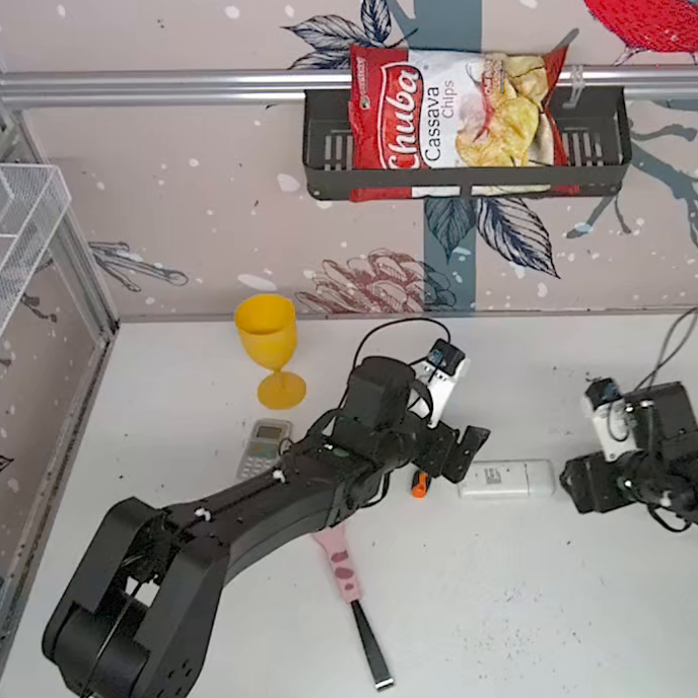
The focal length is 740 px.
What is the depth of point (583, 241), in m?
1.18
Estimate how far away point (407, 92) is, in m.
0.88
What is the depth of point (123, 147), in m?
1.03
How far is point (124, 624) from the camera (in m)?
0.49
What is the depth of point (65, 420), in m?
1.17
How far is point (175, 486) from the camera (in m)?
1.03
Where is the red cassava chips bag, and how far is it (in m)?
(411, 105), 0.884 m
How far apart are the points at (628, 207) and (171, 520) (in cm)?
85.9
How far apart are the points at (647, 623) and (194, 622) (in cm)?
58.1
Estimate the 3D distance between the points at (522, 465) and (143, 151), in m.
0.69
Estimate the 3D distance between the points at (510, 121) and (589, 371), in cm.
44.3
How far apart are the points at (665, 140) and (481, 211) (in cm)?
28.2
